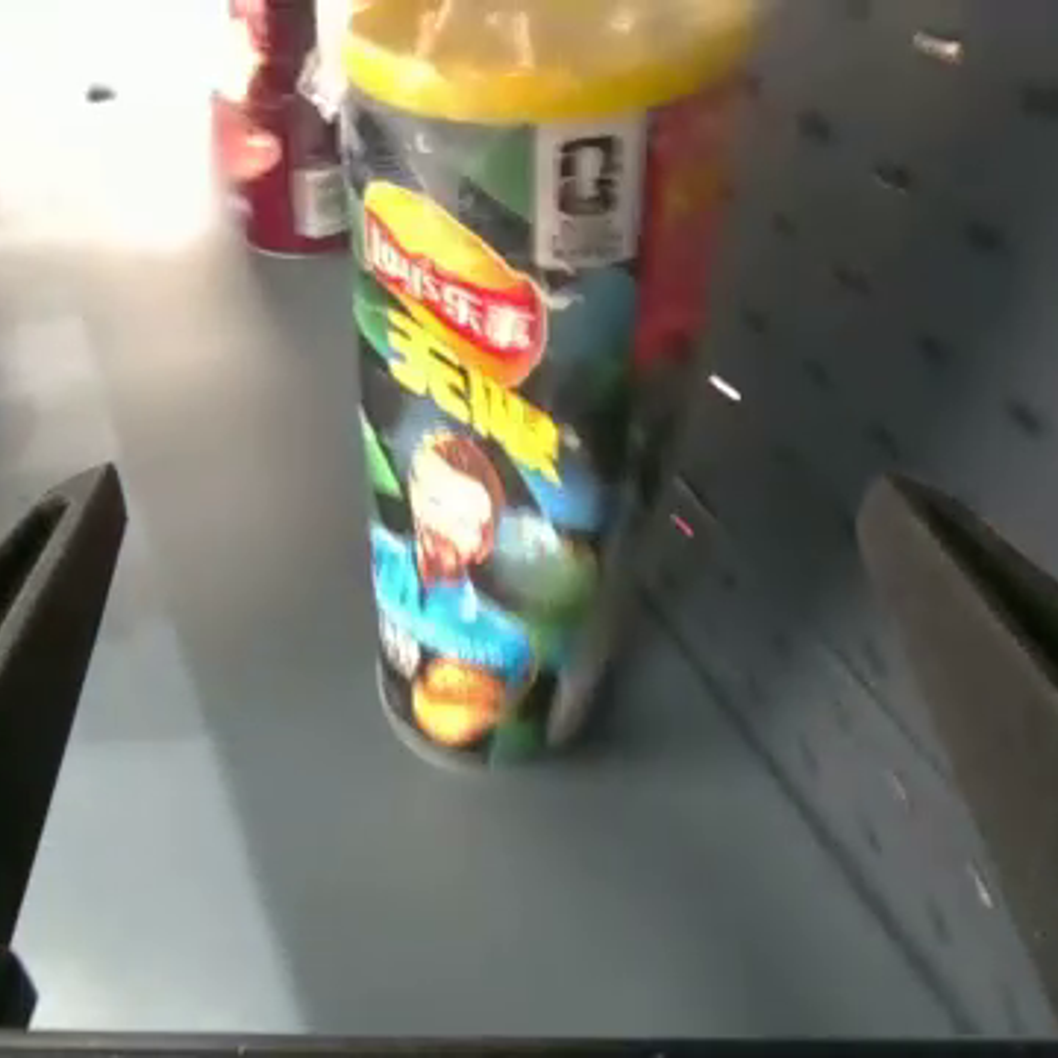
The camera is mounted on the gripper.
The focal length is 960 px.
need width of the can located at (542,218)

7.2 cm

